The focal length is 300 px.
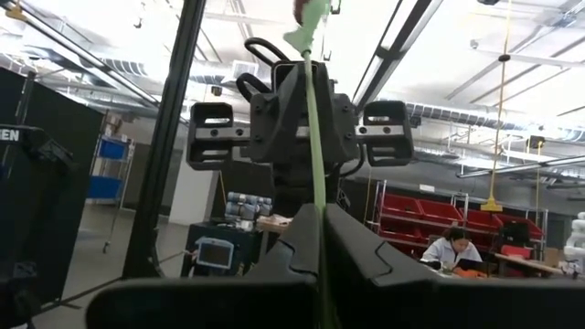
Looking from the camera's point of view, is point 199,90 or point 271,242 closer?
point 271,242

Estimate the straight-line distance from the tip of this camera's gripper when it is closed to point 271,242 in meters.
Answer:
2.725

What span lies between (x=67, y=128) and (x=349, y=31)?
2.762 m

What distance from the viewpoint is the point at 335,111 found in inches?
8.88

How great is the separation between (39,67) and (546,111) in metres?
7.215

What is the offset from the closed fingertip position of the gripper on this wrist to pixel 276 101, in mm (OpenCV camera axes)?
(-23, -63, 97)

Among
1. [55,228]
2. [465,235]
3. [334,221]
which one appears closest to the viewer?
[334,221]

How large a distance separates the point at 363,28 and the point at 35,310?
10.502 ft

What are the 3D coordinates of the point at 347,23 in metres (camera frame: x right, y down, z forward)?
(0.547, -1.447, 2.978)

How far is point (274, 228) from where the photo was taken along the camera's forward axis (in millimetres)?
2649

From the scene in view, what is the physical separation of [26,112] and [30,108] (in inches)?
1.76

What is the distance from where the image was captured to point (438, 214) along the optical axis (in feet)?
12.771

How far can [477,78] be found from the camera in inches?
140.03

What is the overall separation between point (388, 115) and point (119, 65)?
14.664 ft

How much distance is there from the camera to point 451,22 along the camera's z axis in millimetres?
2778

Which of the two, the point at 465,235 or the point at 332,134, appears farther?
the point at 465,235

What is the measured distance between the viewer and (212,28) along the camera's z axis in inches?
139.11

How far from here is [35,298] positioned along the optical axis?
0.612m

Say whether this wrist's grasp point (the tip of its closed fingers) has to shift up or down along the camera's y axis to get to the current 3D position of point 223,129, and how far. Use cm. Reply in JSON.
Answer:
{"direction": "up", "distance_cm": 4.8}

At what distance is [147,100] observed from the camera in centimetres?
467.8

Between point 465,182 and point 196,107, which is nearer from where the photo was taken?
point 196,107

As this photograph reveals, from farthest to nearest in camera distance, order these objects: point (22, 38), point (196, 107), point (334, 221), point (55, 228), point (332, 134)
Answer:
point (22, 38) → point (55, 228) → point (196, 107) → point (332, 134) → point (334, 221)

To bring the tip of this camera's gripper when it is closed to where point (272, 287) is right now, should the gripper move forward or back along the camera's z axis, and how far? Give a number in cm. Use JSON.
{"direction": "back", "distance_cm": 7.5}

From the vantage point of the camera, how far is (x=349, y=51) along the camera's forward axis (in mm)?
3368

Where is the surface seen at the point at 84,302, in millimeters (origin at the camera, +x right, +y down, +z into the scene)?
(-1889, 1236, 2638)

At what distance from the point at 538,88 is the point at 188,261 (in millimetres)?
4384

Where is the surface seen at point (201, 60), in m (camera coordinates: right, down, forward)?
(-1.279, -1.461, 4.080)
